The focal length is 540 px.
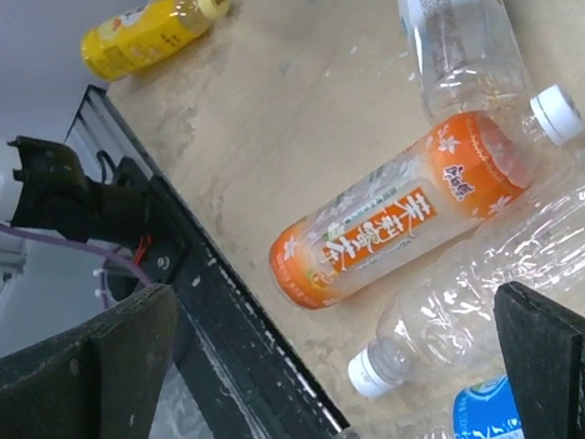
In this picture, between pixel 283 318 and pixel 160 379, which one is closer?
pixel 160 379

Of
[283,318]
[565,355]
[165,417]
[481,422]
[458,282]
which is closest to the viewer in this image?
[565,355]

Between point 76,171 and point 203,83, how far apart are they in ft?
0.546

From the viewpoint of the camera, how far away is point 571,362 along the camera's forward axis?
9.5cm

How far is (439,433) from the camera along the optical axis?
275 mm

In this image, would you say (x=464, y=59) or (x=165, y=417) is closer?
(x=464, y=59)

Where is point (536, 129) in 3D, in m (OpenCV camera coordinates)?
(0.134, -0.049, 0.285)

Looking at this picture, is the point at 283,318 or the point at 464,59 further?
the point at 283,318

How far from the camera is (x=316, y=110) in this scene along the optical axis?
0.472 meters

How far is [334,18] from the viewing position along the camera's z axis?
1.565ft

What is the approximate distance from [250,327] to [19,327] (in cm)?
54.0

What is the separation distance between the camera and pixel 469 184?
0.289 metres

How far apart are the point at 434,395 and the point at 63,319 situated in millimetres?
570

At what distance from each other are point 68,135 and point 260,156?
45.6cm

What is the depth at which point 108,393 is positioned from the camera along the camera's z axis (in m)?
0.109

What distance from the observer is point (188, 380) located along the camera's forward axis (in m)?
0.522

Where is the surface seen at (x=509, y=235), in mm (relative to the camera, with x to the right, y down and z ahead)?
(111, 8, 268)

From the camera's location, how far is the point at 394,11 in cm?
42.9

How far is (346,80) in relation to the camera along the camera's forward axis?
1.486 feet

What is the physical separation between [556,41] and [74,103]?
0.701 metres

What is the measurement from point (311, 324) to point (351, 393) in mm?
66

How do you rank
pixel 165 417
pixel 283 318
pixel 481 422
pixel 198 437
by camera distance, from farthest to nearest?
1. pixel 165 417
2. pixel 198 437
3. pixel 283 318
4. pixel 481 422

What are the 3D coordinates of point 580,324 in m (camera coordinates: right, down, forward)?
(0.057, 0.021, 0.102)
